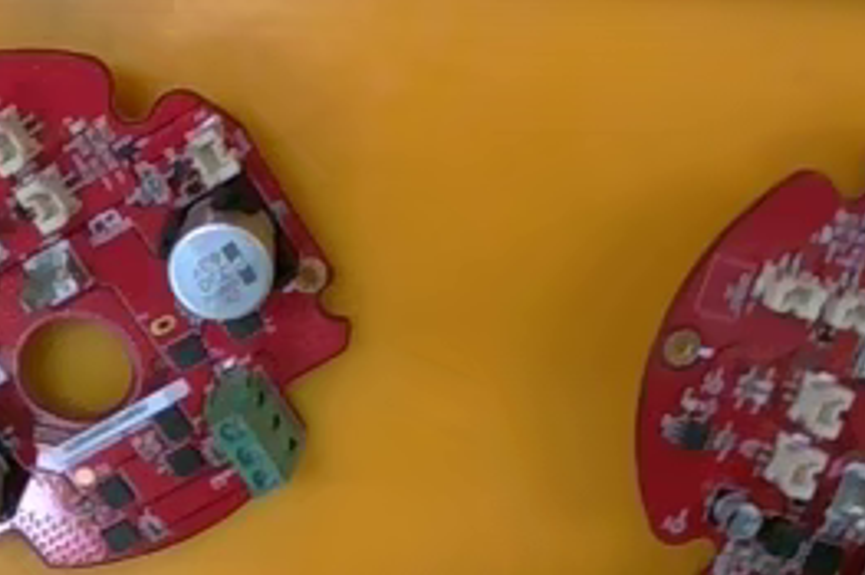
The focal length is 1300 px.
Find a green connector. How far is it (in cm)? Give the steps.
Location: (248, 422)
Edges: (218, 382), (291, 475)
Apparent size = sqrt((291 - 218)^2 + (475 - 382)^2) = 118 px
Physical size: about 2.0 cm
Depth = focal length * physical size / apparent size = 1300 * 2.0 / 118 = 22.0 cm
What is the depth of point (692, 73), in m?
0.209
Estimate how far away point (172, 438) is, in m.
0.223
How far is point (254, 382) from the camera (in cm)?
21.6
